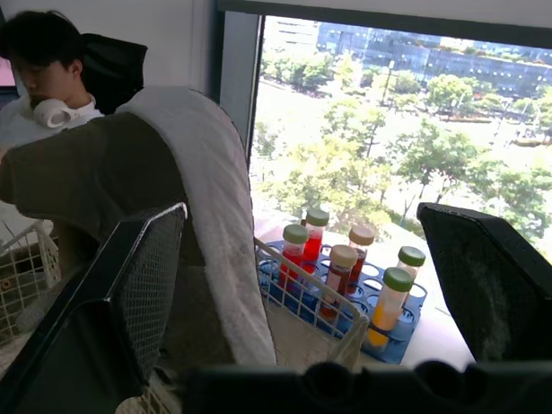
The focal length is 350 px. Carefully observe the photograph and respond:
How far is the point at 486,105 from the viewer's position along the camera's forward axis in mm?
724

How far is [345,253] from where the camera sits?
21.22 inches

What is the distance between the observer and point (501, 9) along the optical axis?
2.119ft

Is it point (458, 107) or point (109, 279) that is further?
point (458, 107)

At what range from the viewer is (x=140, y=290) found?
7.1cm

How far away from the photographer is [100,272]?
67 millimetres

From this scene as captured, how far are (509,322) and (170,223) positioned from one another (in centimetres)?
7.9

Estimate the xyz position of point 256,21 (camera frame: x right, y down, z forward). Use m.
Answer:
(-0.058, -0.535, 1.005)

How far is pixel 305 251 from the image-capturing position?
2.108ft

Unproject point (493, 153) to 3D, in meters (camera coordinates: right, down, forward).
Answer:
(0.463, -0.115, 0.746)

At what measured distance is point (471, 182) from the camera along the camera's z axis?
2.587 ft

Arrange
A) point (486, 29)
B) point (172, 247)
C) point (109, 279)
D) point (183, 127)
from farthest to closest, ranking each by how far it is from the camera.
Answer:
point (486, 29) → point (183, 127) → point (172, 247) → point (109, 279)

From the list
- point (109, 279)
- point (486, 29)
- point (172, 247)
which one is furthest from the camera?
point (486, 29)

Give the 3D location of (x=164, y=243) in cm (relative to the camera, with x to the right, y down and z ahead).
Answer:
(-2.7, 0.9, 8.6)

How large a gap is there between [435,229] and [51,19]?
986mm

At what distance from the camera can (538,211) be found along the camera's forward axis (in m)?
0.719

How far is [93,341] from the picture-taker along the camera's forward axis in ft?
0.203

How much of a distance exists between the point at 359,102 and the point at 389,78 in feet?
0.305

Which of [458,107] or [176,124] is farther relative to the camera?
[458,107]

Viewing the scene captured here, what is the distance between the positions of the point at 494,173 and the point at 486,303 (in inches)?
31.88

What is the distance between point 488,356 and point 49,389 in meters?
0.082

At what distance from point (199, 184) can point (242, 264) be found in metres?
0.055

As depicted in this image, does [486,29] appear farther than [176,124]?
Yes
